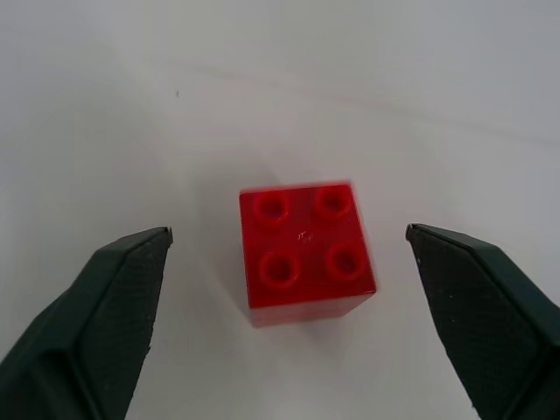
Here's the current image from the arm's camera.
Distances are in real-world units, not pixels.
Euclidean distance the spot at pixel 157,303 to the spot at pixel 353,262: 5.4cm
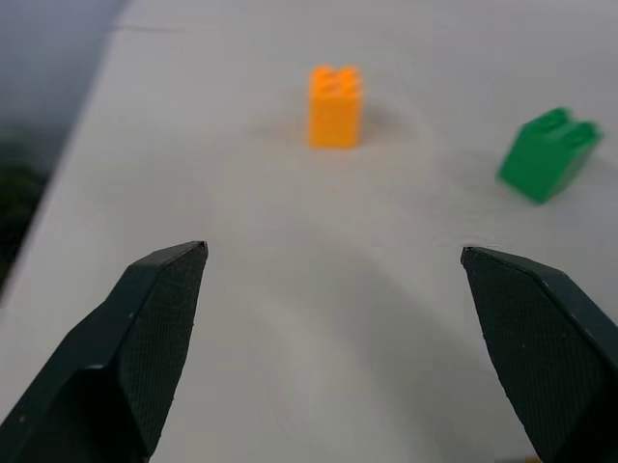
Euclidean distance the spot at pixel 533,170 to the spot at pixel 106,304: 22.1cm
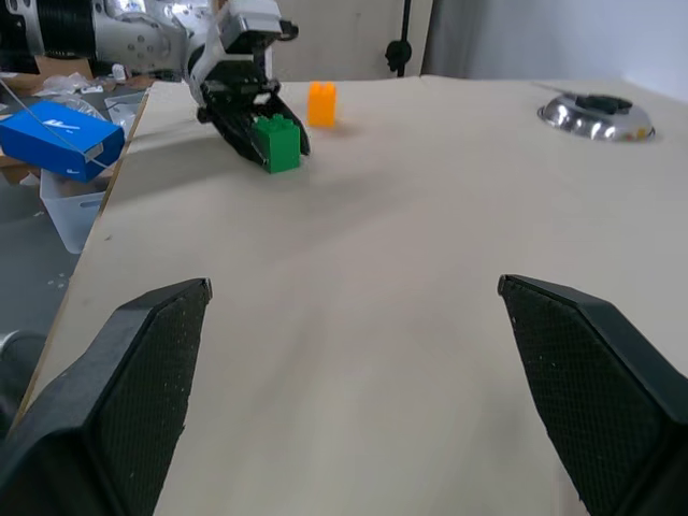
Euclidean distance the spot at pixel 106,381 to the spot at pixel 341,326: 18.4cm
